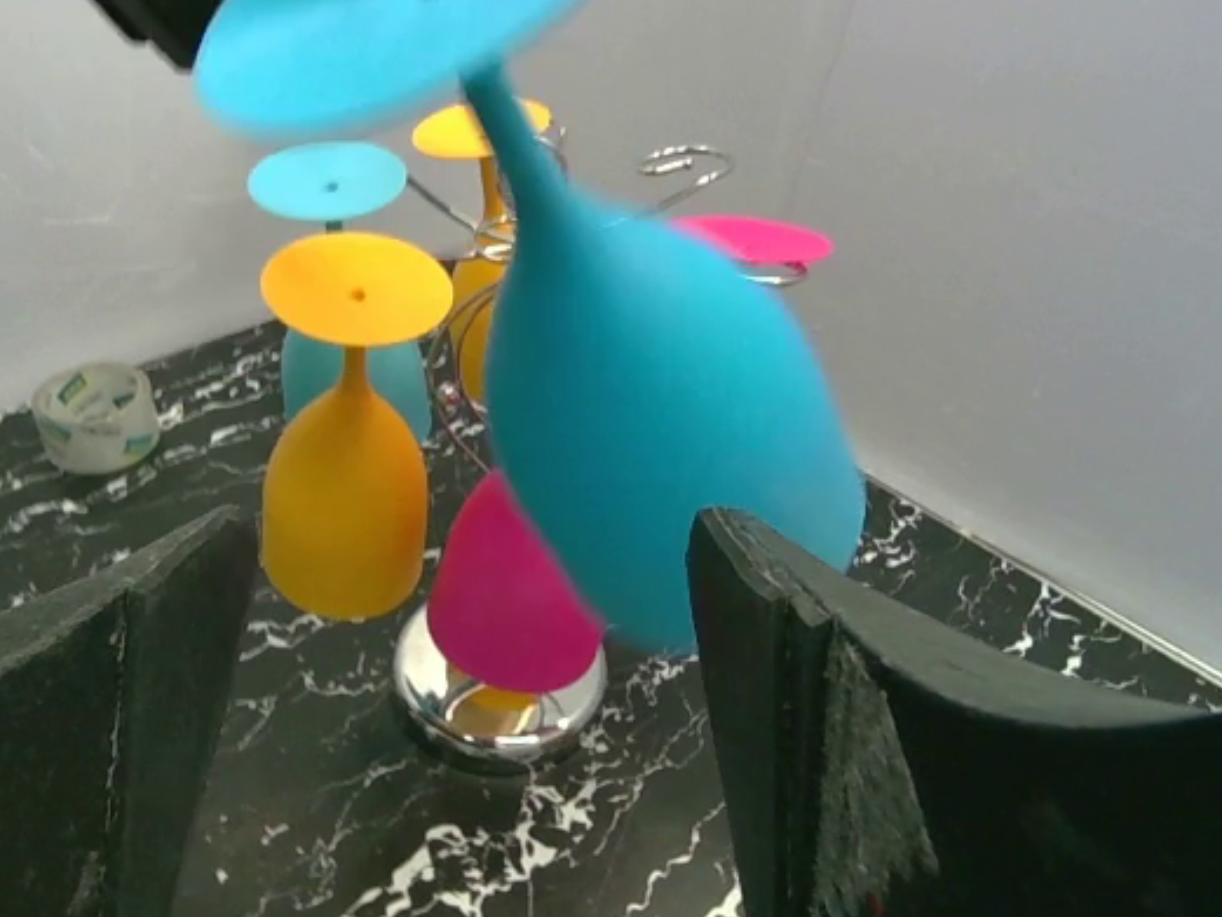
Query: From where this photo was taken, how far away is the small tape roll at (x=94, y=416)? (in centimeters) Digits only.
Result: 78.3
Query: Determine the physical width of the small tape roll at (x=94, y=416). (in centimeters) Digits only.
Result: 9.0
